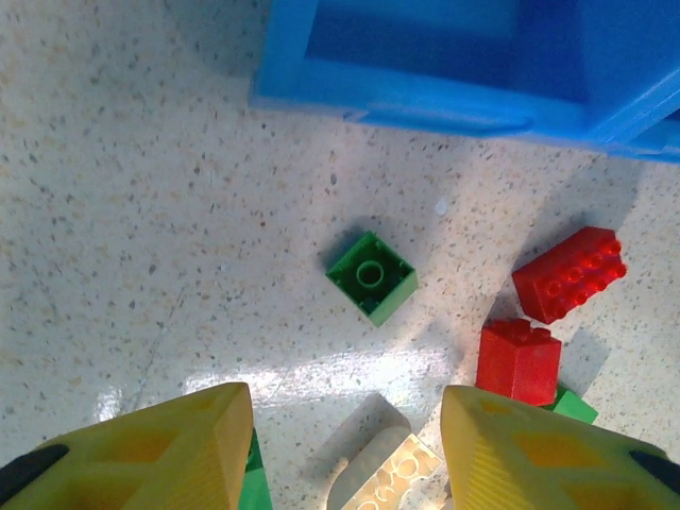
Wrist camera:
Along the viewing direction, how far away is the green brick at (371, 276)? I'd estimate 20.3 cm.
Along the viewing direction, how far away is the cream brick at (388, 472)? I'd estimate 22.2 cm.
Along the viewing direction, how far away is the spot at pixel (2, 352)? I'd estimate 17.5 cm.
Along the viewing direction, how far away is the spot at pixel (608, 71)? I'd estimate 16.4 cm.
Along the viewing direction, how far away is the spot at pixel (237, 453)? I'd estimate 8.2 cm.
